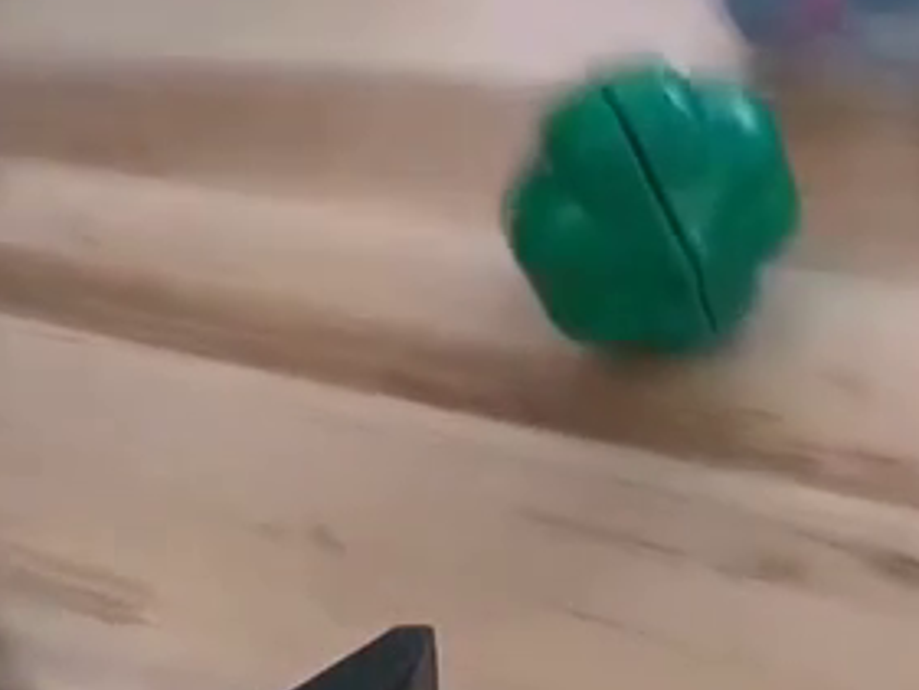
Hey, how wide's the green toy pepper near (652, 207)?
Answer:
0.041 m
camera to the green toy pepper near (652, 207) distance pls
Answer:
0.164 m
